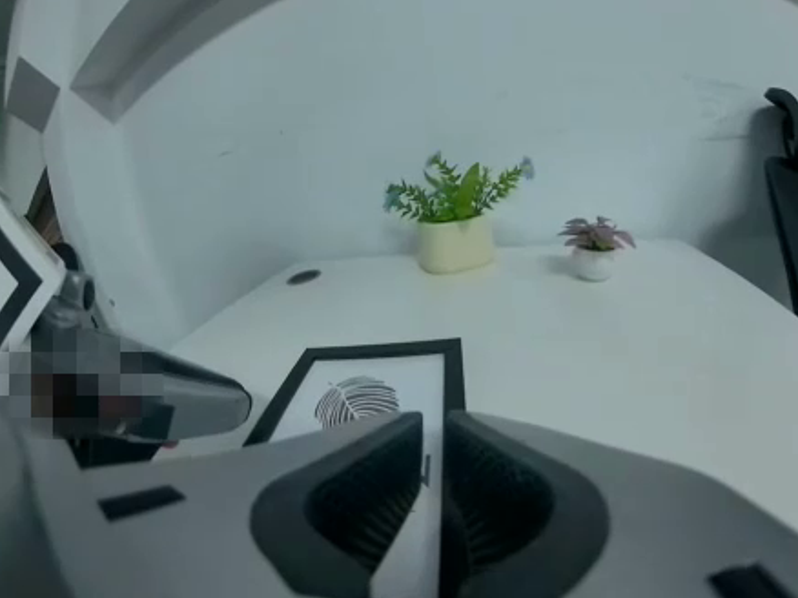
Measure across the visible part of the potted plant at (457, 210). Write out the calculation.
Physical size ≈ 15.8 cm
Edge pixels: (455, 269), (459, 169)
Size in pixels = √((459 − 455)² + (269 − 169)²) = 100 px
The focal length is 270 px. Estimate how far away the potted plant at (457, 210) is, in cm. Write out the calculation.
Depth = focal length × physical size / size in pixels = 270 × 15.8 / 100 = 42.7 cm
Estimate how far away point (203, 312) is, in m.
0.73
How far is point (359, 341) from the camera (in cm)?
28.6
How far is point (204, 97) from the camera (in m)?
0.48
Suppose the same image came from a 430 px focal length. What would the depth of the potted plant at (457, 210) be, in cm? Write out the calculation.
Depth = focal length × physical size / size in pixels = 430 × 15.8 / 100 = 67.9 cm
